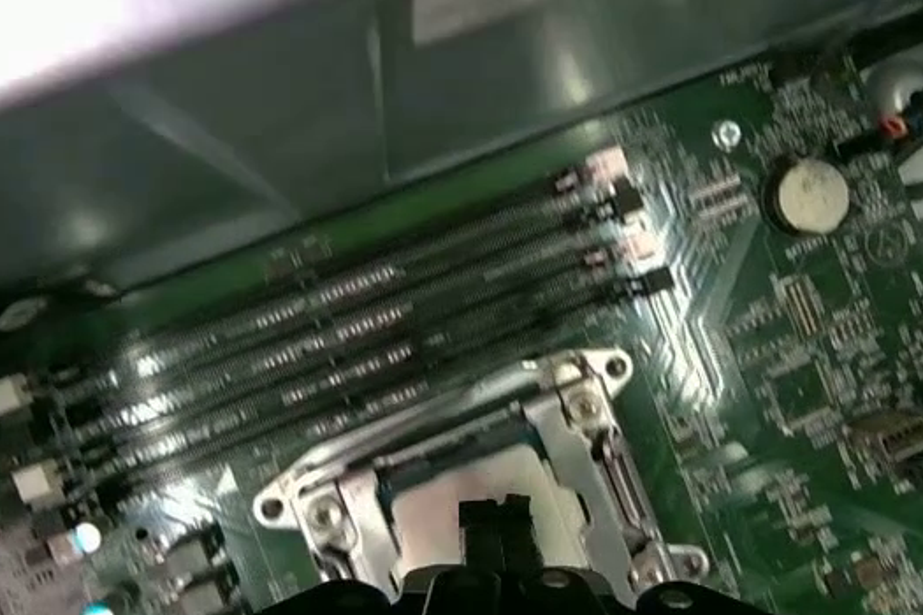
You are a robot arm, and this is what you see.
Question: I need the width of the round coin battery. Round it.
Answer: roughly 0.02 m

Question: Depth to the round coin battery, please. Round it.
Answer: roughly 0.18 m

